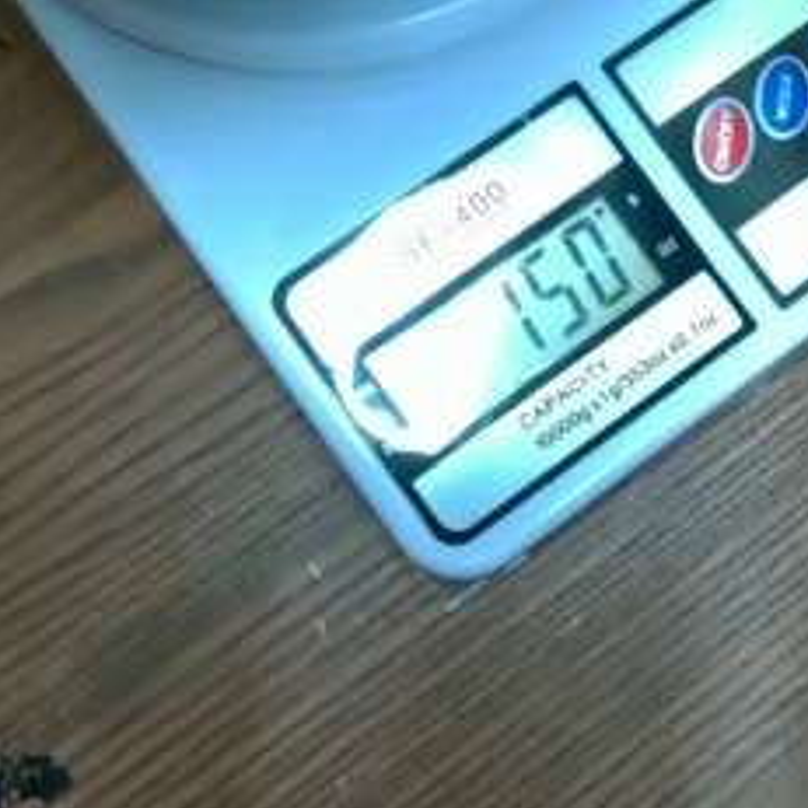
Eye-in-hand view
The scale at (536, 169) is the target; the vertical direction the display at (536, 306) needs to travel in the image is up.
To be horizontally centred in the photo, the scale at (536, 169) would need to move left.
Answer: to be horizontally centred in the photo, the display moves left.
